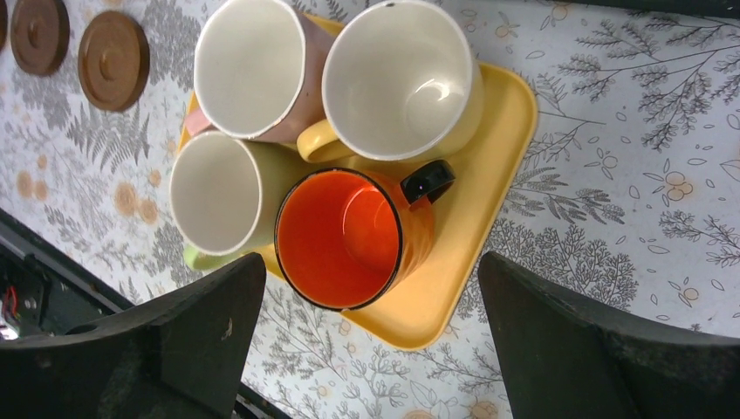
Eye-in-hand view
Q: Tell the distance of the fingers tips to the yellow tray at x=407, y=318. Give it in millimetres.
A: 170
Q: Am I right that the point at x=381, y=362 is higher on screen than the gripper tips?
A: no
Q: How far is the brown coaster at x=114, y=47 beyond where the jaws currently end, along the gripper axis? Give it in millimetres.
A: 329
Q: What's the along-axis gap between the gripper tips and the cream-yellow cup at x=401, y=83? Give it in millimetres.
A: 160
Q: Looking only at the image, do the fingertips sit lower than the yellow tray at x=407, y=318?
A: no
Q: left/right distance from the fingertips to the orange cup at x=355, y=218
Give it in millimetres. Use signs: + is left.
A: 14
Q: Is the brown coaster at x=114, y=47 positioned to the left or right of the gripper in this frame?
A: left
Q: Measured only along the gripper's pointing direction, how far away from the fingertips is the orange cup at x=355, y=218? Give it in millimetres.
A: 113
